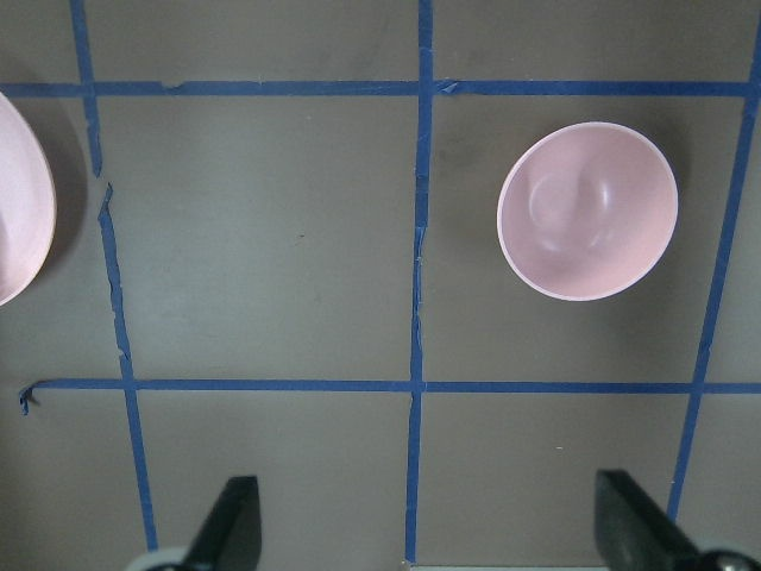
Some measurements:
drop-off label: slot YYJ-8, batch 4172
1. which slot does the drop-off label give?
slot YYJ-8
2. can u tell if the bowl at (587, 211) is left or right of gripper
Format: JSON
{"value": "right"}
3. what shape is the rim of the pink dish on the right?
its rim is round, like a circle.
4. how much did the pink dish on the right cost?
i can't tell its price from a photo.
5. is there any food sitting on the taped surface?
no, there isn't any
